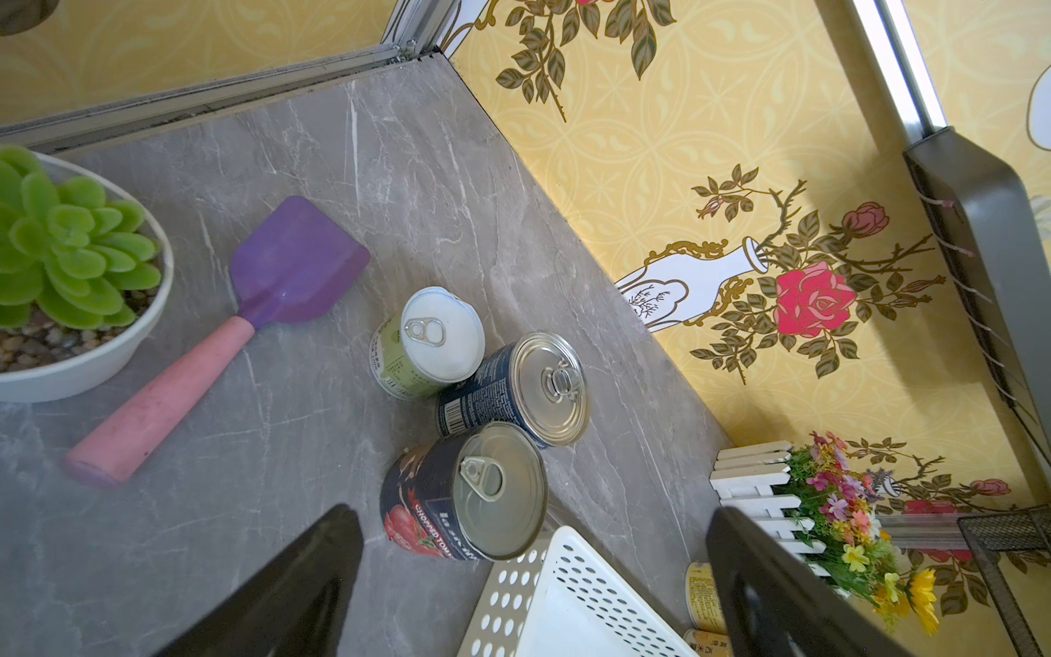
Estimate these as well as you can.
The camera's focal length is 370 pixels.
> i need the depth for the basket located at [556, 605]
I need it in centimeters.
34.2 centimeters
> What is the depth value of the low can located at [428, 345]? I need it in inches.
11.1 inches
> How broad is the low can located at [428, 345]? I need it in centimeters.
9.6 centimeters
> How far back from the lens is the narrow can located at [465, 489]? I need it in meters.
0.213 meters
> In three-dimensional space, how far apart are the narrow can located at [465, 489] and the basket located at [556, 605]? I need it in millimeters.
214 millimeters
